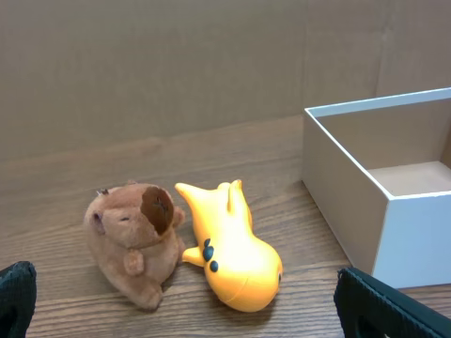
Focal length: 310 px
Operator: For this frame, decide whether the end effector is aligned with the yellow toy at <239, 259> to within 4.5 centimeters.
Robot: No
Operator: How far should I advance the hand so its fingertips are level with the yellow toy at <239, 259>? Tell me briefly.
Robot: It's 11.3 centimeters.
Operator: How far off are the gripper fingertips from the brown plush animal at <132, 219>? Tell me briefly.
Robot: Around 15.9 centimeters, I'd say.
